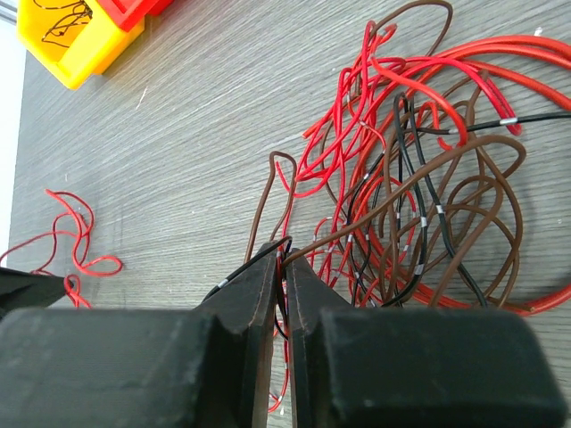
What's the z-distance of point (219, 123) from the camera? A rough figure will do.

25 cm.

Could you figure out which of point (336, 242) and point (416, 219) is farther away?

Point (336, 242) is more distant.

Please verify whether the lens is less than 40 cm from point (277, 89). Reply YES or NO.

YES

What's the extra depth of point (95, 111) beyond point (119, 176)? A rough figure will do.

Around 6 cm deeper.

